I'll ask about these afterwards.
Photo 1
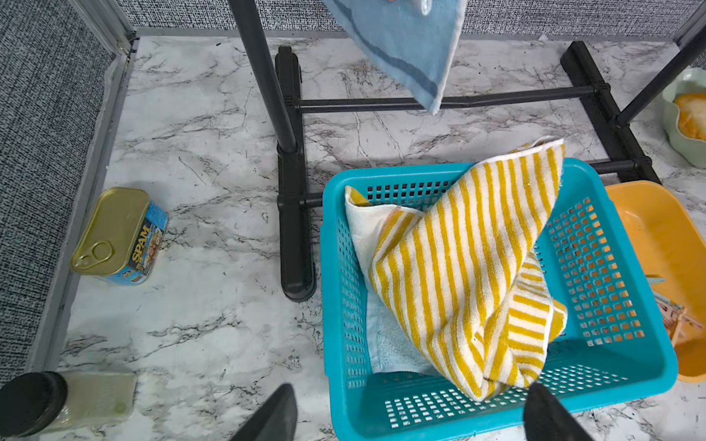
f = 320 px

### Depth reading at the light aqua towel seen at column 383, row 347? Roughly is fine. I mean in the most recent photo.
Measured from the camera, the light aqua towel seen at column 383, row 347 is 36 cm away.

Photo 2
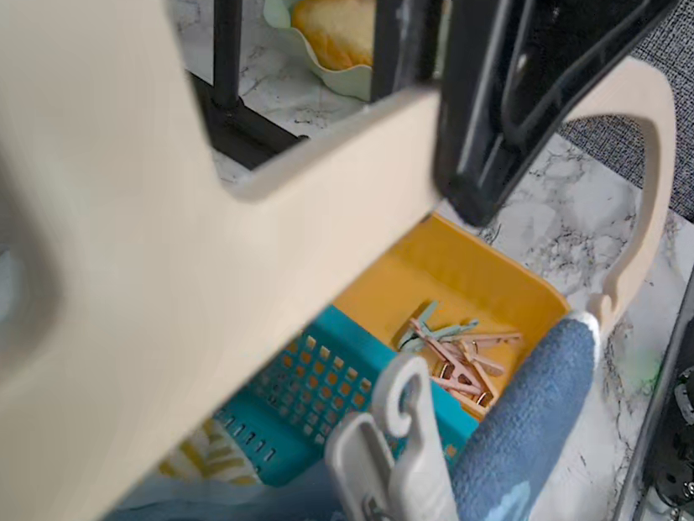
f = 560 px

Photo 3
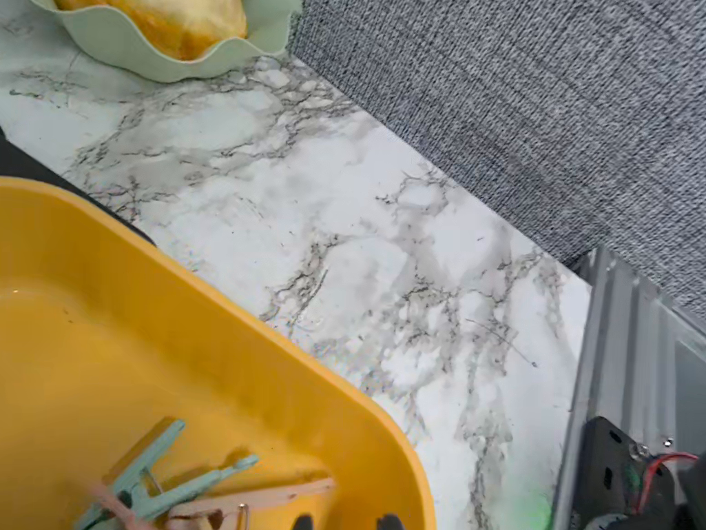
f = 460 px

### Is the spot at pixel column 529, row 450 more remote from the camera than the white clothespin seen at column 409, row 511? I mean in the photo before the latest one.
yes

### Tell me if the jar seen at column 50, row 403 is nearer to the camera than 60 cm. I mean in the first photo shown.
yes

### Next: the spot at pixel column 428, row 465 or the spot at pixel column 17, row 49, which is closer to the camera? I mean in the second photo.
Looking at the spot at pixel column 428, row 465 and the spot at pixel column 17, row 49, the camera sits closer to the spot at pixel column 17, row 49.

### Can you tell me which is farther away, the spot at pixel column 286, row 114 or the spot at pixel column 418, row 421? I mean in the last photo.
Given the spot at pixel column 286, row 114 and the spot at pixel column 418, row 421, the farther one from the lens is the spot at pixel column 286, row 114.

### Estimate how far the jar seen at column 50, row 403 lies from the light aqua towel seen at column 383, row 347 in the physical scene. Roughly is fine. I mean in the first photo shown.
The distance from the light aqua towel seen at column 383, row 347 to the jar seen at column 50, row 403 is 27 cm.

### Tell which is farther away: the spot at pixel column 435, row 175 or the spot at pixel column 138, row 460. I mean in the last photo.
Between the spot at pixel column 435, row 175 and the spot at pixel column 138, row 460, the greater distance from the camera belongs to the spot at pixel column 435, row 175.

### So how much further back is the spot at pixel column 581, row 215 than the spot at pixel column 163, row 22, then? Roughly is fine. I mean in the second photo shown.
Along the optical axis, the spot at pixel column 581, row 215 is offset behind the spot at pixel column 163, row 22 by 55 cm.

